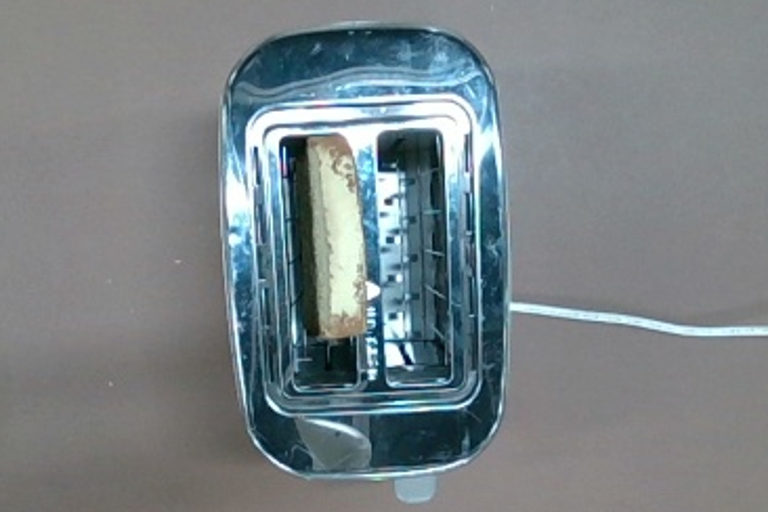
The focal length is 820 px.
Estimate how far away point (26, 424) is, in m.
0.640
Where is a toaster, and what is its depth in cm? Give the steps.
Pixel: (397, 399)
Edge pixels: (359, 23), (370, 479)
Size in the image = sqrt((370 - 359)^2 + (479 - 23)^2) = 456 px
Actual size: about 24.6 cm
Depth = focal length * actual size / size in the image = 820 * 24.6 / 456 = 44.2 cm
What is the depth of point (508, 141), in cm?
60.3
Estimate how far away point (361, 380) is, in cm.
45.2
